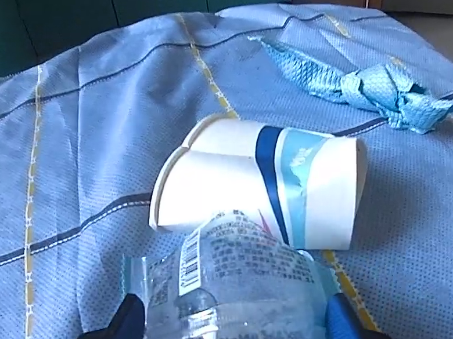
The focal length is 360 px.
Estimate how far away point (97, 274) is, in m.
0.167
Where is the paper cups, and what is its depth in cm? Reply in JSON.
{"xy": [260, 186], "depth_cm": 15.2}
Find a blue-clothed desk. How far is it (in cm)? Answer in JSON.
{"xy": [16, 163], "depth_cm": 23.5}
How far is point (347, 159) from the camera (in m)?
0.149
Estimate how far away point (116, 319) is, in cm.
9.6
